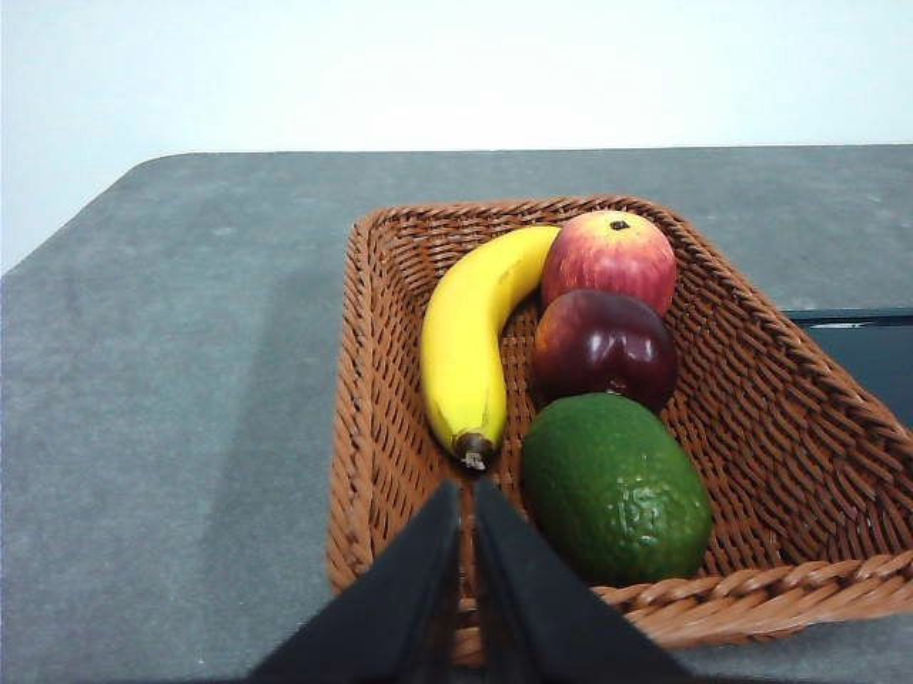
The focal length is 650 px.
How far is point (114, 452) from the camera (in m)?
0.304
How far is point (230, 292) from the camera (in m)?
0.434
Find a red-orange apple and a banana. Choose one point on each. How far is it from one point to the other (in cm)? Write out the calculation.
Red-orange apple: pixel (604, 250), depth ~ 32.3 cm
Banana: pixel (474, 299), depth ~ 32.9 cm
Gap across the image ~ 6.9 cm
Depth gap = 32.9 - 32.3 = 0.6 cm
Total distance = sqrt(gap across the image**2 + depth gap**2) = sqrt(6.9**2 + 0.6**2) = 6.9 cm
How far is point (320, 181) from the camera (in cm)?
62.4
